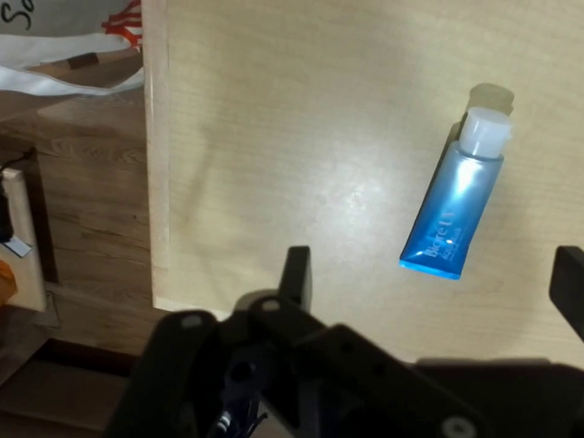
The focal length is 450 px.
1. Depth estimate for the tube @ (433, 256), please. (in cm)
36.9 cm
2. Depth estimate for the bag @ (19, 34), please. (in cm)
36.2 cm
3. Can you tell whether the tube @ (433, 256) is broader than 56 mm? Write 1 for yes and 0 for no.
0
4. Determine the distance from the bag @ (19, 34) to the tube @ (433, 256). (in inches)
15.0 in
